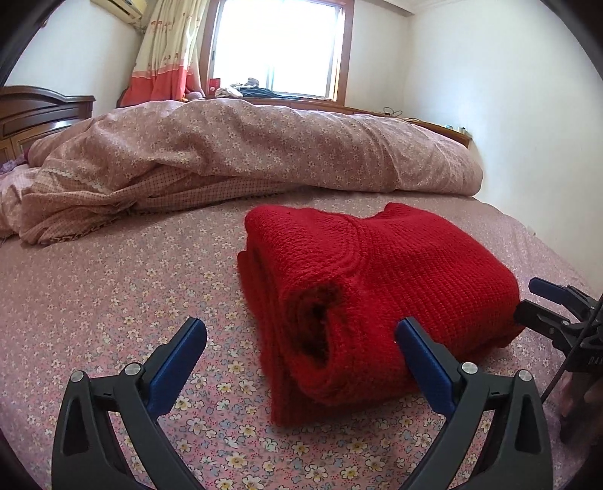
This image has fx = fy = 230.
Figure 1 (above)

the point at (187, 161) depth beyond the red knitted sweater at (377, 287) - 17.0 cm
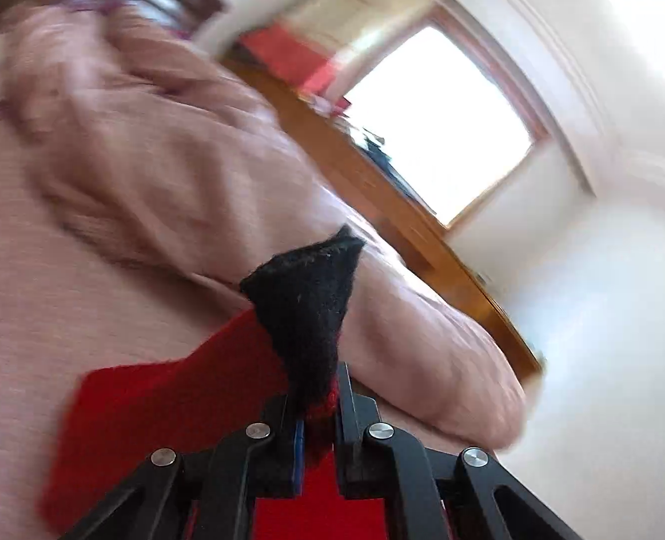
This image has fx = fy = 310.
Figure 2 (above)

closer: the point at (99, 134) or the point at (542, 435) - the point at (99, 134)
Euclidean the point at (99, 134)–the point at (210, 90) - 29.7 cm
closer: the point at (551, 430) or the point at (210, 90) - the point at (210, 90)
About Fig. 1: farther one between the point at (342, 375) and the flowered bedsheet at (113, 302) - the flowered bedsheet at (113, 302)
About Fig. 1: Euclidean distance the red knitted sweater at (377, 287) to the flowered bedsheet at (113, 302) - 23.8 cm
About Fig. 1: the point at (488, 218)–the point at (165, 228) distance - 71.7 cm
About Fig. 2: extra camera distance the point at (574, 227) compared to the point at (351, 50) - 38.1 cm
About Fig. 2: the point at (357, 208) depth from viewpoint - 202.7 cm
